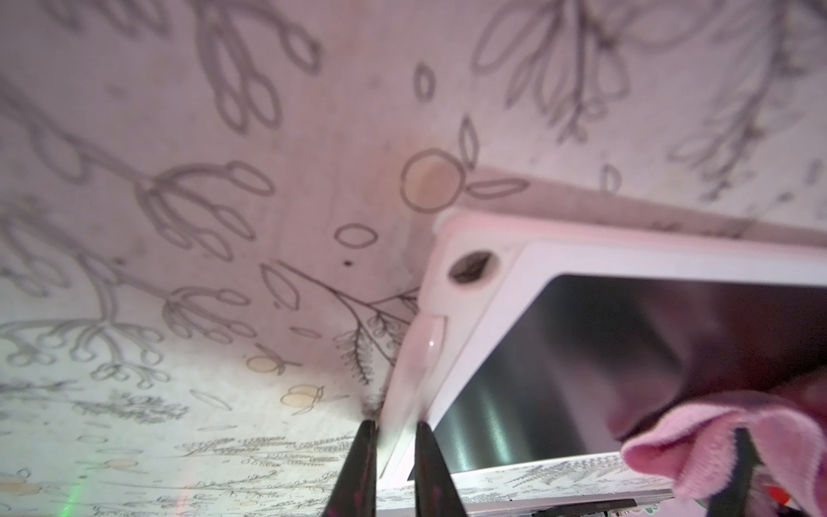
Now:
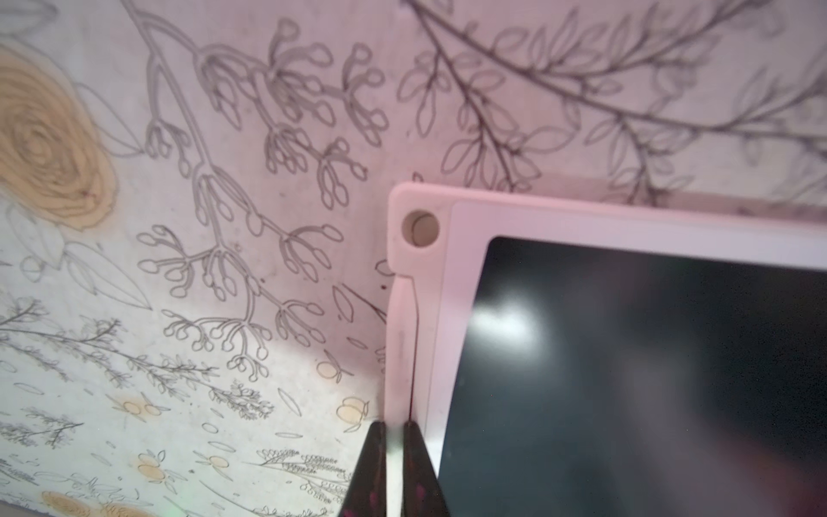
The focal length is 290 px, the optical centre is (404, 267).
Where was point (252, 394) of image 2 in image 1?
[150, 401]
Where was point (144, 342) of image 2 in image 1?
out of view
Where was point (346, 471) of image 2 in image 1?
[297, 442]
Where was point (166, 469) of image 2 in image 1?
[39, 482]
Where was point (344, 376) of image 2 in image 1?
[289, 367]
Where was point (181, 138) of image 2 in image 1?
out of view
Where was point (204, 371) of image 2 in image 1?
[52, 387]
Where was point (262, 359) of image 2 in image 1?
[155, 364]
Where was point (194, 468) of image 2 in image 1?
[85, 474]
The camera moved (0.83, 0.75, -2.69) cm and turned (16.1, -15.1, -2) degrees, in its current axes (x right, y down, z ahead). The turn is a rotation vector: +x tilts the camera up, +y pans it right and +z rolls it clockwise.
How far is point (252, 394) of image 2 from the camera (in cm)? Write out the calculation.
Match in image 1: (150, 401)
Lens distortion: small, but non-square pixels can throw off triangulation
Estimated depth ≈ 9.9 cm
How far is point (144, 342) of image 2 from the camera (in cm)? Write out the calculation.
Match in image 1: out of view, so can't triangulate
Estimated depth ≈ 9.3 cm
